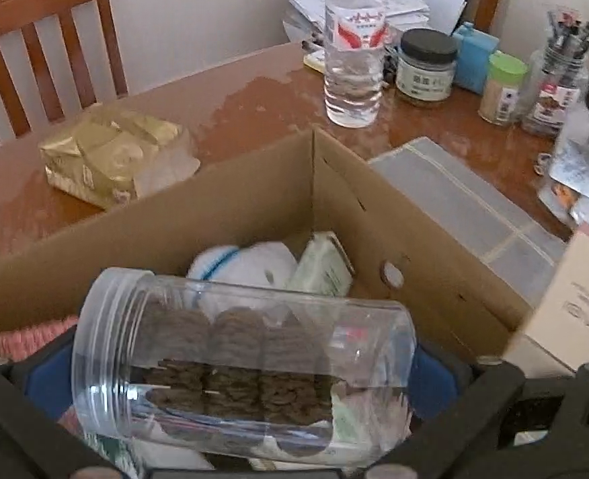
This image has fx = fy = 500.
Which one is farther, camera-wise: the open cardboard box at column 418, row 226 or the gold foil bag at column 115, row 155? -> The gold foil bag, it's more distant.
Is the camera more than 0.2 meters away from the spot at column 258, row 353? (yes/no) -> No
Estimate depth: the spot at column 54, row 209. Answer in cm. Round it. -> It's 46 centimeters away.
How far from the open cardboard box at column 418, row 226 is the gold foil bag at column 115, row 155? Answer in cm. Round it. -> I get 27 centimeters.
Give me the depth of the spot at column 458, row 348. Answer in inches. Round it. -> Roughly 13 inches.
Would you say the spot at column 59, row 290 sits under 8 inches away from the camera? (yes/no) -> No
